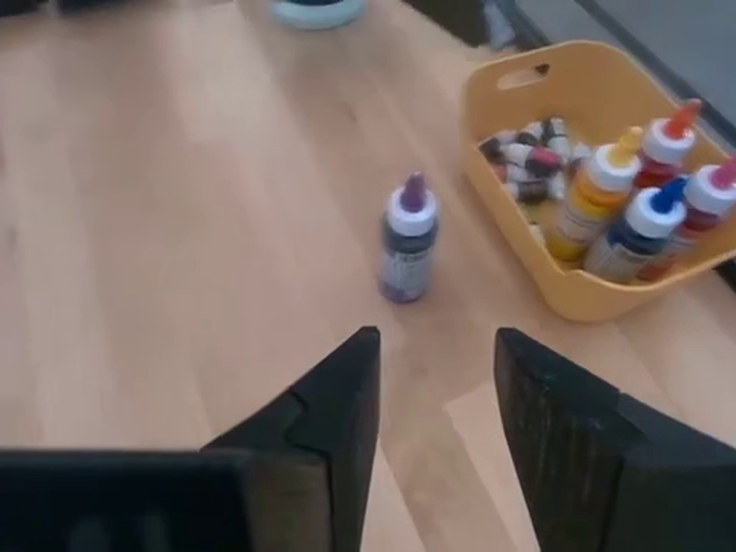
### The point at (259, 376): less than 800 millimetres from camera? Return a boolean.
True

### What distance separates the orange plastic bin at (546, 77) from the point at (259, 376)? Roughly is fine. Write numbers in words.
Three hundred twenty-two millimetres.

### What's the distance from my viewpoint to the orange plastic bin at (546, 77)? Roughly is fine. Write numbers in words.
Three hundred ninety-nine millimetres.

